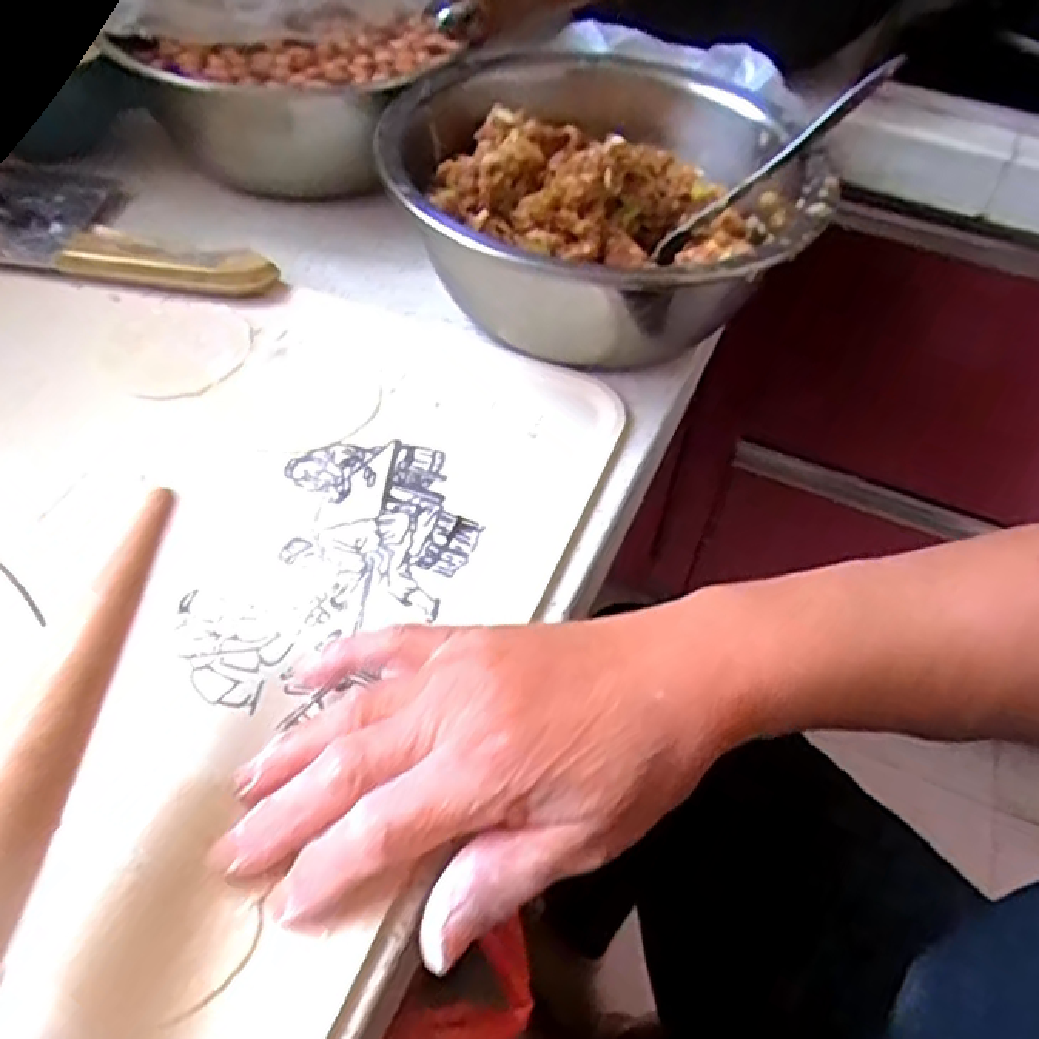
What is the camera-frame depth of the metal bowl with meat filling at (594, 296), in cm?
45.3
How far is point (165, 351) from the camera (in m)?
0.420
